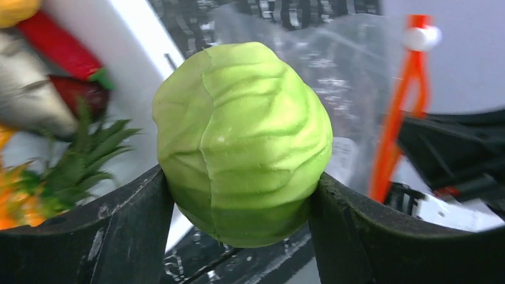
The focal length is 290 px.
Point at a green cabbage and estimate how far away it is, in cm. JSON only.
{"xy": [241, 118], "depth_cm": 10.1}
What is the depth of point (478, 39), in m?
0.630
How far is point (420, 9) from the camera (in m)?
0.698
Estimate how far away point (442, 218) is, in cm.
51.5
